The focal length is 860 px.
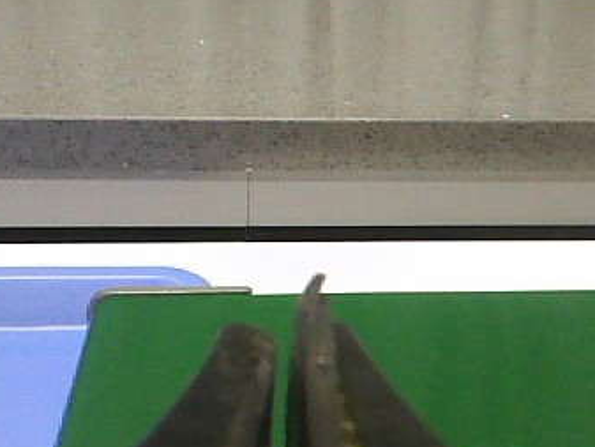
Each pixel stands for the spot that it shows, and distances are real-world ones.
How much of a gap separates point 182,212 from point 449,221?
19.2cm

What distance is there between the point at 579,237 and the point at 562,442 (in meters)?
0.321

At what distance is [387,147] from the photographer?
0.595m

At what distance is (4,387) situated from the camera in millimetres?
464

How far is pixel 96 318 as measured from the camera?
0.404m

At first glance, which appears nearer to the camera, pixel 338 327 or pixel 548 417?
pixel 338 327

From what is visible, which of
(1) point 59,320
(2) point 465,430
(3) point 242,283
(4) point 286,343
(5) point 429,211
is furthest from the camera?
(5) point 429,211

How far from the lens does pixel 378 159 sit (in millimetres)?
600

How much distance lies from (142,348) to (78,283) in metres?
0.138

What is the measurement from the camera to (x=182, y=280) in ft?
1.672

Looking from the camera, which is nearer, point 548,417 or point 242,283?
point 548,417

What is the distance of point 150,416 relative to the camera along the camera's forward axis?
0.354 metres

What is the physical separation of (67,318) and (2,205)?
0.446ft

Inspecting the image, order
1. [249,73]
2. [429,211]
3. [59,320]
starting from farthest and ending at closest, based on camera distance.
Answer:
[249,73]
[429,211]
[59,320]

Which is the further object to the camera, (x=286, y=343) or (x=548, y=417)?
(x=286, y=343)

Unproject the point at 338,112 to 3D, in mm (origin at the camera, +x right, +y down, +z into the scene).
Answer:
(28, -77, 597)

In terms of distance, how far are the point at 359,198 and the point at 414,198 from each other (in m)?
0.039

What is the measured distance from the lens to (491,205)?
0.620 meters

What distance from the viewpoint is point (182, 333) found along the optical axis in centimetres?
39.9

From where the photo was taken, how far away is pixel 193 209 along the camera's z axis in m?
0.617

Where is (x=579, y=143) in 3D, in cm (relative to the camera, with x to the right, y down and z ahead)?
(19.5, -5.5, 59.9)

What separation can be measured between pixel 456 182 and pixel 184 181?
0.628ft

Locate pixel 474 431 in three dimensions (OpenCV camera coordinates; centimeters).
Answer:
(6.9, 8.1, 34.5)
